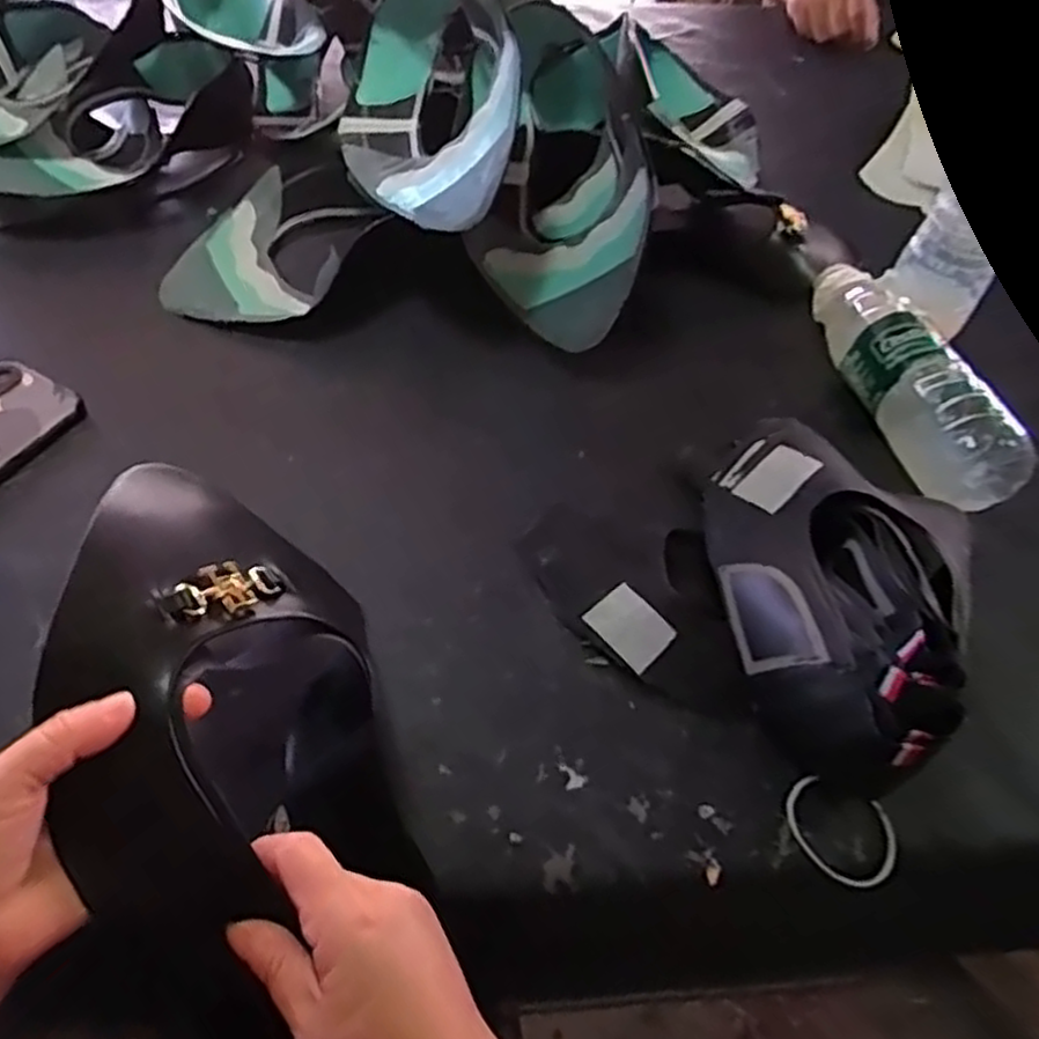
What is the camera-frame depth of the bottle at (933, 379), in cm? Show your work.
Opposite edges: (822, 271), (1005, 500)
Real size across the line of sight ≈ 20.6 cm
Size in the image = √((1005 - 822)² + (500 - 271)²) = 293 px
Focal length ≈ 810 px
Distance = focal length · real size / size in the image = 810 · 20.6 / 293 = 56.9 cm
